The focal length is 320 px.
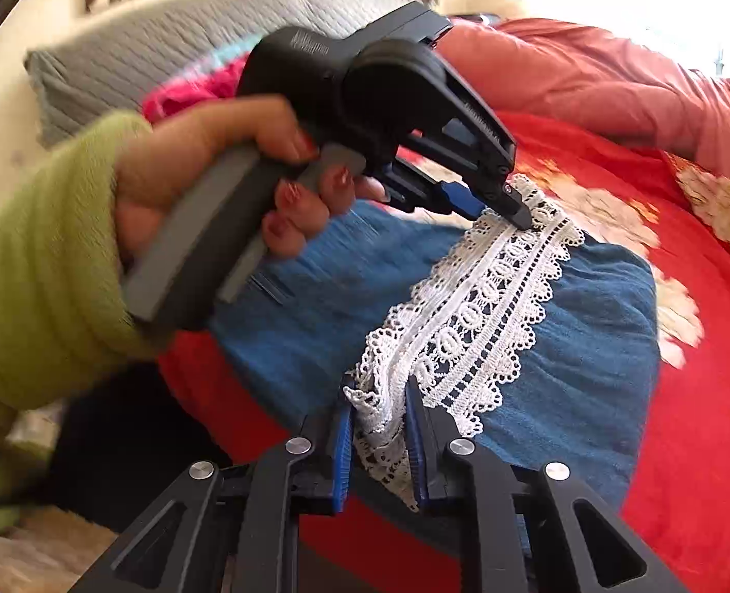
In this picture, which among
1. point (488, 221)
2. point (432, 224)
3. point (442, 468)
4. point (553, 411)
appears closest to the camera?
point (442, 468)

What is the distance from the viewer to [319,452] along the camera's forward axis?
7.6cm

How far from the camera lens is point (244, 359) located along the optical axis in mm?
164

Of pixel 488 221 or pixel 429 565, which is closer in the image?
pixel 429 565

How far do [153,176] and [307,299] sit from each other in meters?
0.126

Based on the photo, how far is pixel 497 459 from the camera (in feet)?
0.221

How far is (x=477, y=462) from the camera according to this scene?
0.219 feet

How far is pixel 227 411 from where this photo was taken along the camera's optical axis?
0.185m

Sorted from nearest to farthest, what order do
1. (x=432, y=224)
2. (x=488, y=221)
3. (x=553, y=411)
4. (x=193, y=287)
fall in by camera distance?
(x=193, y=287), (x=553, y=411), (x=488, y=221), (x=432, y=224)

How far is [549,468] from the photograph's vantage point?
6.1 cm

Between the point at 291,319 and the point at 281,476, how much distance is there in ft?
0.431

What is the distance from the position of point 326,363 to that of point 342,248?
10.1cm

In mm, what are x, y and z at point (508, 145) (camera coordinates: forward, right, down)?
(125, 66, -71)

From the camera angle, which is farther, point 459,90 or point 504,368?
point 504,368

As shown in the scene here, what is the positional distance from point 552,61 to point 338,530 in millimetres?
749

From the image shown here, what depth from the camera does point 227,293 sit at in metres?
0.108

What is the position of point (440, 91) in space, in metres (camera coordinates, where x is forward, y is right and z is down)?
(0.093, 0.026, -0.073)

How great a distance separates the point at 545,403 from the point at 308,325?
13.9 centimetres

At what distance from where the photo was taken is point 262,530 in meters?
0.047

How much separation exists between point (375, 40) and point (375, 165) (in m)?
0.057

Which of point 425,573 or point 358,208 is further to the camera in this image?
point 358,208

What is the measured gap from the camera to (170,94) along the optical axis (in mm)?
475

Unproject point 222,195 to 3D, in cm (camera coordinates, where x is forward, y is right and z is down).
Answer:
(10.3, -5.2, -3.7)
